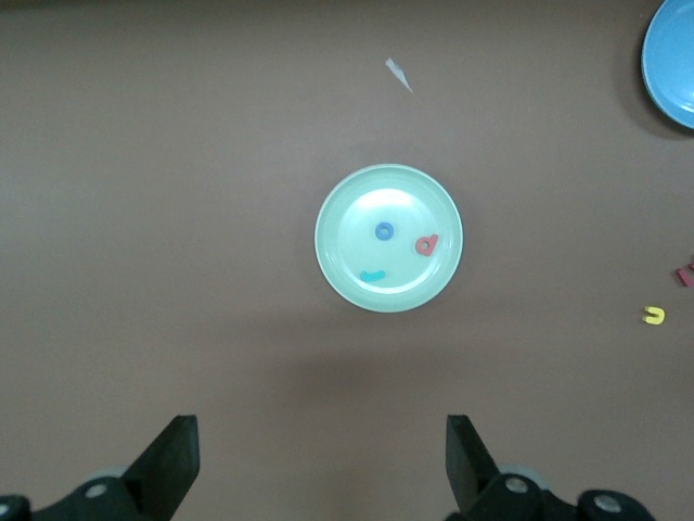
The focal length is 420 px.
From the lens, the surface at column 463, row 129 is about 0.57 m away.
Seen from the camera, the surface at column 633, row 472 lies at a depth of 0.61 m.
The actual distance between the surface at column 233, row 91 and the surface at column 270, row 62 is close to 0.06 m.
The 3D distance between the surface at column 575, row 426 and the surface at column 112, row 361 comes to 0.68 m.
